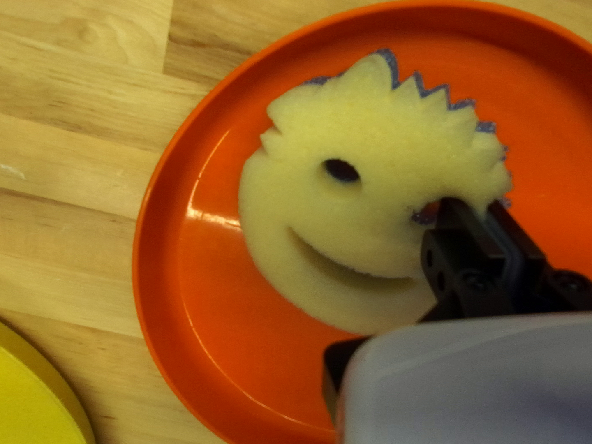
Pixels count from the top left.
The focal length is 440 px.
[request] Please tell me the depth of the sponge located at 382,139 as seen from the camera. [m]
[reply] 0.141 m
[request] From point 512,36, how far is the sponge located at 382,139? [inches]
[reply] 3.2 in
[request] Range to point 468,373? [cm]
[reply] 6.9 cm
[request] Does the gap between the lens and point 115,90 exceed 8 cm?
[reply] yes
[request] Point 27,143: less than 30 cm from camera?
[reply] yes
